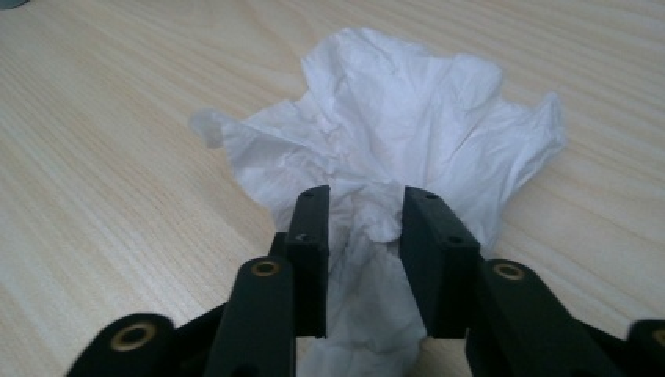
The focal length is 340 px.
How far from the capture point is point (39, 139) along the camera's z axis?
0.141m

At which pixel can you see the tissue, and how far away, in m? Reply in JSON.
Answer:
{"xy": [392, 118], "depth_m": 0.116}

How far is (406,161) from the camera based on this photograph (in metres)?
0.105

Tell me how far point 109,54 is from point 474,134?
0.168m

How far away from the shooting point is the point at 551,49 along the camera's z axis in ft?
0.481

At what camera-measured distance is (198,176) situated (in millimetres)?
128

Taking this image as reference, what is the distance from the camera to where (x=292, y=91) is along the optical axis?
0.143 metres

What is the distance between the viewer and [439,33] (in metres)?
0.154

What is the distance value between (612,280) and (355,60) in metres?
0.113

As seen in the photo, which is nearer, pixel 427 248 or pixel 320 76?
pixel 427 248

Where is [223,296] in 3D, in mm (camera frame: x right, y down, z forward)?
(-34, 34, 108)

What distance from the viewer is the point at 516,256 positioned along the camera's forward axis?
4.18 inches

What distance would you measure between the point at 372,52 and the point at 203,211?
8.8 centimetres

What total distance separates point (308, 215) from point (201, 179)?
0.066m

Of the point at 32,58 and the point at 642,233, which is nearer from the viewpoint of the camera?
the point at 642,233

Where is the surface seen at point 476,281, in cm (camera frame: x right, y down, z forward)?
(2.8, 1.8, 6.6)

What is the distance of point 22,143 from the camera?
140 millimetres

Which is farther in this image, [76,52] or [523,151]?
[76,52]
